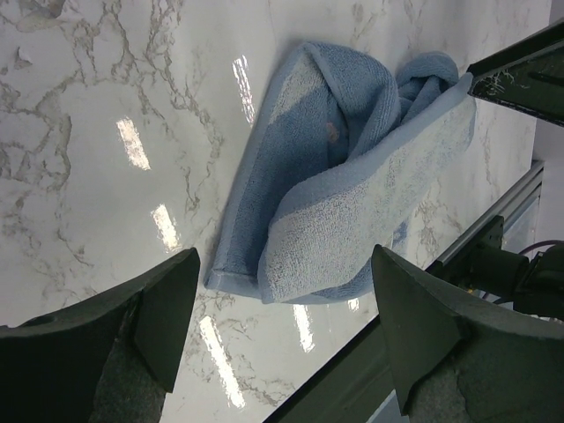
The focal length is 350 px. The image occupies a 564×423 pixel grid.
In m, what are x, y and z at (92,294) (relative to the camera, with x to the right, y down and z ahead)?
(-0.098, 0.041, 0.173)

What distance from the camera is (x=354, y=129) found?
0.254 m

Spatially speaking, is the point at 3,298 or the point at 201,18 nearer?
the point at 3,298

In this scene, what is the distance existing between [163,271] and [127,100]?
9.5 centimetres

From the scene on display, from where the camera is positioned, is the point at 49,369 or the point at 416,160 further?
the point at 416,160

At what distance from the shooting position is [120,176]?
0.169 meters

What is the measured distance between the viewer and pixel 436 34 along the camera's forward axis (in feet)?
1.047

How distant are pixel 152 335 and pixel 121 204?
9.3 centimetres

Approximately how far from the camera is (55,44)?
0.141 metres

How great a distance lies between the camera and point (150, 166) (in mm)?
177

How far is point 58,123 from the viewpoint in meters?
0.148

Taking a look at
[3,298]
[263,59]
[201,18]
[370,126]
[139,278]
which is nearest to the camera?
[139,278]

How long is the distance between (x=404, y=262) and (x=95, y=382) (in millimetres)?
100

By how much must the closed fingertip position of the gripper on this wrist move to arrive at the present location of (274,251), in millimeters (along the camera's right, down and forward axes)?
(-6, 5, 58)

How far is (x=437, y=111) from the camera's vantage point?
0.255 m

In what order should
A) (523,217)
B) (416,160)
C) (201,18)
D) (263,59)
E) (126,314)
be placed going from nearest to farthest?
(126,314)
(201,18)
(263,59)
(416,160)
(523,217)

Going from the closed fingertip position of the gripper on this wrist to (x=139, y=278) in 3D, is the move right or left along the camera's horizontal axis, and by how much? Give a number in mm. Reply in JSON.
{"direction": "left", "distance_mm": 45}

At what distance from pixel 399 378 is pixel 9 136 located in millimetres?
175

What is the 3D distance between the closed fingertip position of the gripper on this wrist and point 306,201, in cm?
6.3

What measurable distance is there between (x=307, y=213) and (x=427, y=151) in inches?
4.91

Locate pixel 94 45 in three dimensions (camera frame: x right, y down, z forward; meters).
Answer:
(-0.085, -0.074, 0.150)

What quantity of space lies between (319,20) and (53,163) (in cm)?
18.0

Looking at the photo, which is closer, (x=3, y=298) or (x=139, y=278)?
(x=139, y=278)

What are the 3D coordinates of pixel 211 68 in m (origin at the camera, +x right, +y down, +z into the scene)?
(-0.041, -0.078, 0.187)

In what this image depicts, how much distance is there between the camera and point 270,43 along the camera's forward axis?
0.680ft

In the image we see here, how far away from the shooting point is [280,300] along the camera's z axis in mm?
217

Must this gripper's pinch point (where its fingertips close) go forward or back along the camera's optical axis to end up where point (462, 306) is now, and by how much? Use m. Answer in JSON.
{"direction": "back", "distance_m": 0.064}
